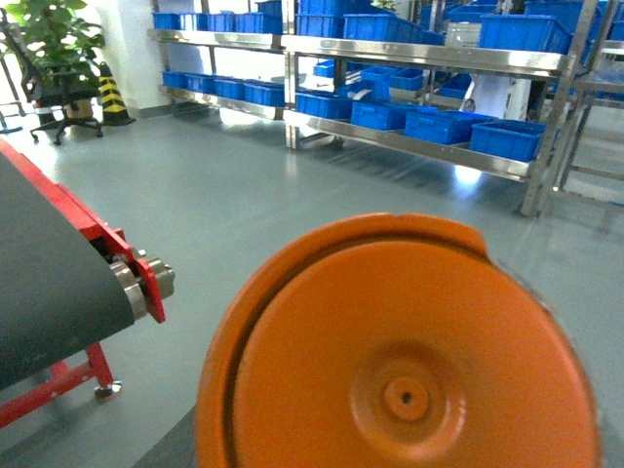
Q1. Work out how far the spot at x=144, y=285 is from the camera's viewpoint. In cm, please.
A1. 52.1

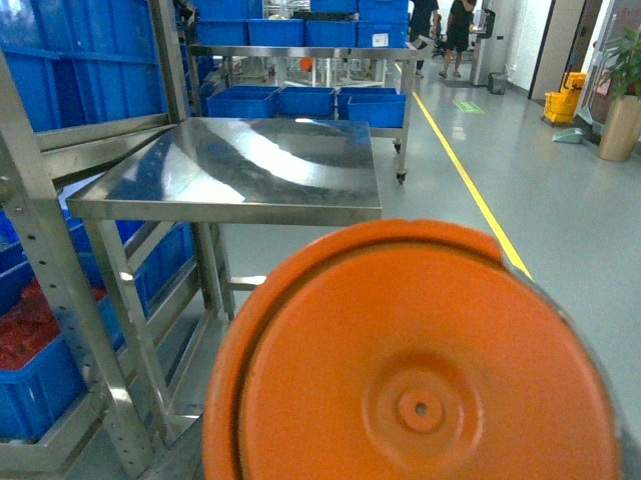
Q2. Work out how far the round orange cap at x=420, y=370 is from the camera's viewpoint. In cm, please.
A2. 8.1

